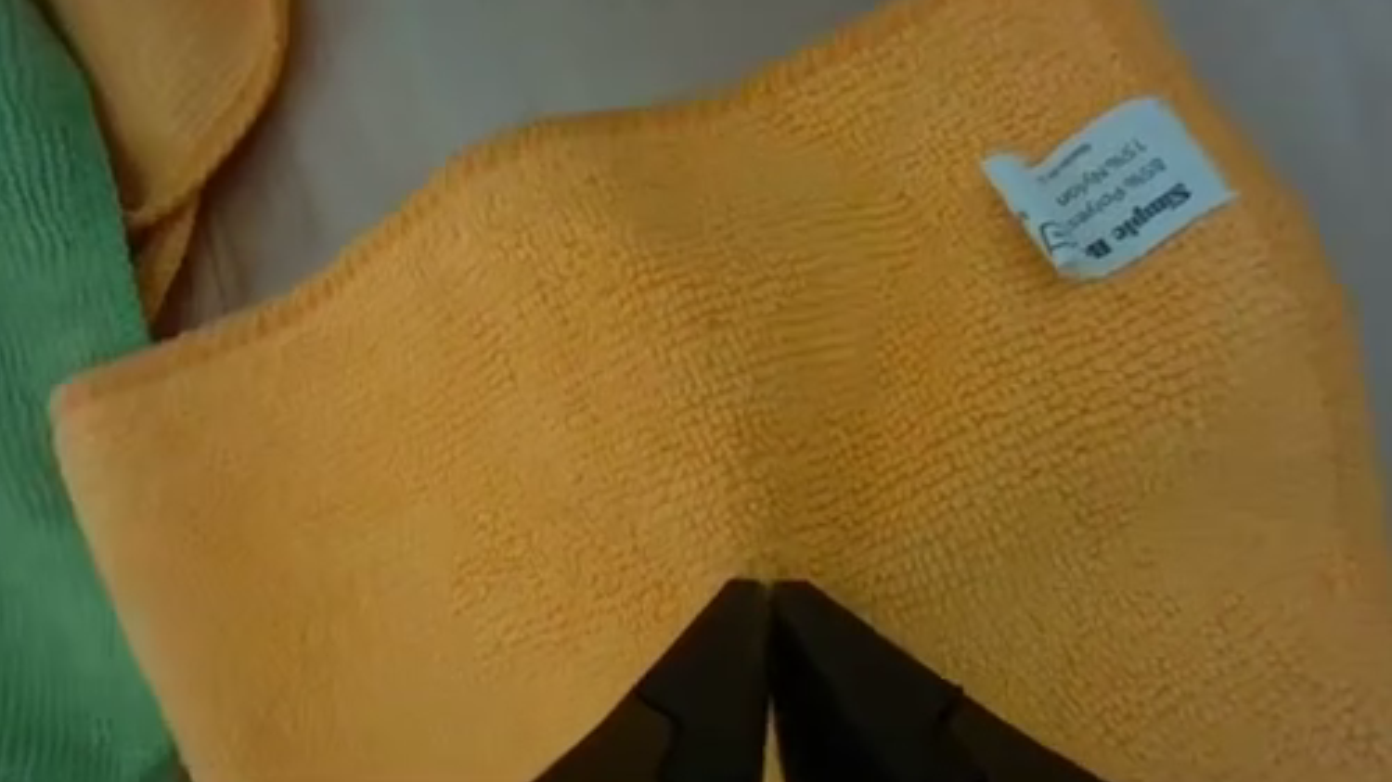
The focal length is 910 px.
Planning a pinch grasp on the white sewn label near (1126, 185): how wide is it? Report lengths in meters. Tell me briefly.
Close to 0.022 m.
